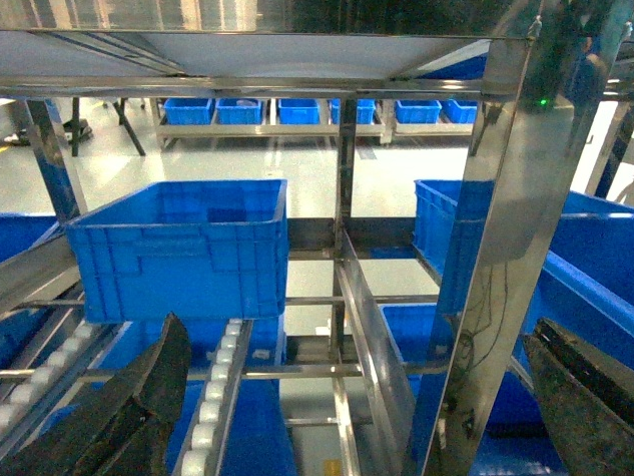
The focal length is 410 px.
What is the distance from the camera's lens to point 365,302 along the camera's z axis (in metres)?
0.686

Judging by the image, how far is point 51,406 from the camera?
50.8cm

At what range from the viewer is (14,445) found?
437 millimetres

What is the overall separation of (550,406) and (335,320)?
1.098 m

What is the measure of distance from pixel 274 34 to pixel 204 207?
34.26 inches

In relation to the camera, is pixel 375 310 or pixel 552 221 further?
pixel 375 310

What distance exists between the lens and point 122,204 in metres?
0.788

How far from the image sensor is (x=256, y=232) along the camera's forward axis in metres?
0.592

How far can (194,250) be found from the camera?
595 millimetres

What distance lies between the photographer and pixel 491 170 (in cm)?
19.4

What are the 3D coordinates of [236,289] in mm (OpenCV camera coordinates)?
(-123, 79, 624)

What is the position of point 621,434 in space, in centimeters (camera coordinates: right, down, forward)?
(5.2, 3.4, 6.8)

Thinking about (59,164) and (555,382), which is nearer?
(555,382)

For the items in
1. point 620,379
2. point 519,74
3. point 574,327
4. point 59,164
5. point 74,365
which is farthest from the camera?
point 59,164

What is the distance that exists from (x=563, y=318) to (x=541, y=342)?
399 mm

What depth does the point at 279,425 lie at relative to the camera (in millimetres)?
822

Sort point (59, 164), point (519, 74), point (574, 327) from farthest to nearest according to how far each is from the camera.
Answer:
point (59, 164) → point (574, 327) → point (519, 74)

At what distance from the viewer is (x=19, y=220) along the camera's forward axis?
1.027m

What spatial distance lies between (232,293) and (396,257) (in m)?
0.516

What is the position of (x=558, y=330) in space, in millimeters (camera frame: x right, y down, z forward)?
(55, 21, 91)

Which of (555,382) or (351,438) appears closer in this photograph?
(555,382)

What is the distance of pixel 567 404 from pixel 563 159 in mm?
129

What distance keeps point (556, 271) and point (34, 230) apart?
112.7 cm
